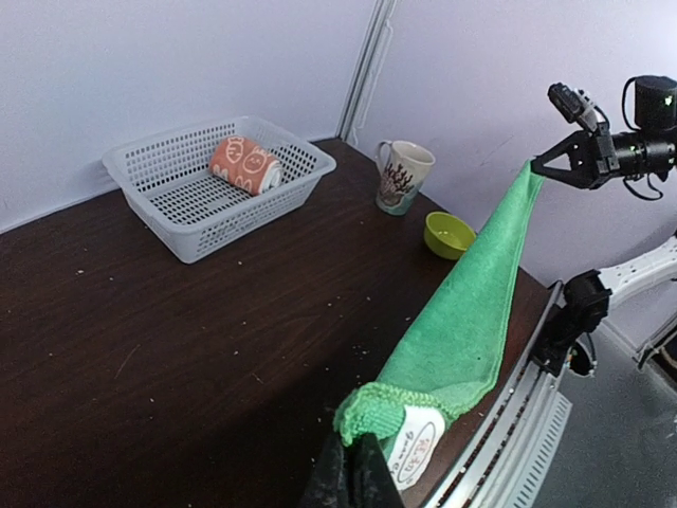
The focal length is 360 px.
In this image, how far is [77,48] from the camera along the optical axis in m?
0.38

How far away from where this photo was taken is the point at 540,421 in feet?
1.49

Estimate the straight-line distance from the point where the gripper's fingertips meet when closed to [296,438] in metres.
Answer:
0.31

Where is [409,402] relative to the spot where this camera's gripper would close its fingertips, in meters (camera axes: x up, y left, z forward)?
(0.012, -0.018, 0.007)

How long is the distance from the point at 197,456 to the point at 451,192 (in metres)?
0.81

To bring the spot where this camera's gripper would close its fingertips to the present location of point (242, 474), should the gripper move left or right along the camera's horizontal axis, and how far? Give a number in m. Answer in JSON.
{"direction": "left", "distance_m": 0.110}

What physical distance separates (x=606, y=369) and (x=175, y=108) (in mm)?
1005

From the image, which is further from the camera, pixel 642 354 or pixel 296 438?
pixel 642 354

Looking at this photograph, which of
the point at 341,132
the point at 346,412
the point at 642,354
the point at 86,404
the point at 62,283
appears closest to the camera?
the point at 346,412

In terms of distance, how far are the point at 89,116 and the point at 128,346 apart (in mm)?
402

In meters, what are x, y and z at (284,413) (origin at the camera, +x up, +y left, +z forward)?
(-0.171, 0.073, 0.382)

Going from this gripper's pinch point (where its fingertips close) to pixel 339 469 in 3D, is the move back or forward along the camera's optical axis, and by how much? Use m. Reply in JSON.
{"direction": "back", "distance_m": 0.020}

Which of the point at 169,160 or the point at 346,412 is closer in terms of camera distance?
the point at 346,412

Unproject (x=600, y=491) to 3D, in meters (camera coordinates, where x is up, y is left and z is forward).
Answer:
(-0.348, -0.389, 0.375)

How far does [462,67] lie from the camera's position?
726 mm

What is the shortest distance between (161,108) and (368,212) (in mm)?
466

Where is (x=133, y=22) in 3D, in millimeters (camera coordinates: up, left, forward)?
(395, 348, 417)

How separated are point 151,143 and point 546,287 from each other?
92.0cm

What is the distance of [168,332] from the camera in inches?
16.12

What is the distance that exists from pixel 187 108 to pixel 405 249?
20.19 inches

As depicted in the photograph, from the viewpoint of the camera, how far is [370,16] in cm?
78.0

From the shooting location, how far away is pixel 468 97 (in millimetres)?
752

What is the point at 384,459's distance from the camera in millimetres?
76

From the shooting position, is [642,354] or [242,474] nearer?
[242,474]

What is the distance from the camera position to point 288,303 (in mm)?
502

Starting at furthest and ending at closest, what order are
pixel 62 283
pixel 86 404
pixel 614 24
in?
pixel 614 24 → pixel 62 283 → pixel 86 404

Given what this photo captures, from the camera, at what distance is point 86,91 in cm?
43.2
